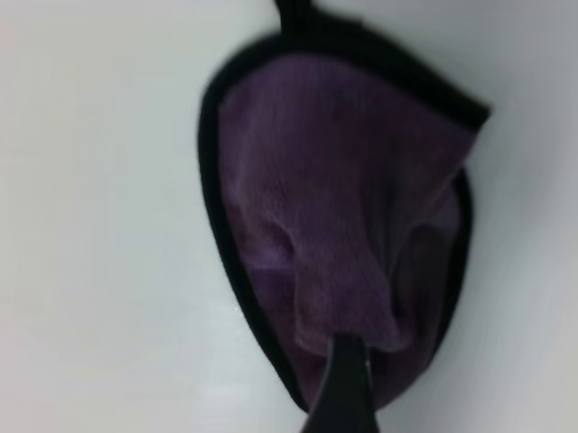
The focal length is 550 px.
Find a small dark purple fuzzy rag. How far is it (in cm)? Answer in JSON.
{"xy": [338, 167], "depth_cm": 21.1}
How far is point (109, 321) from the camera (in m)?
0.26
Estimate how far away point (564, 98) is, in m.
0.23
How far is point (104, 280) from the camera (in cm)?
25.4
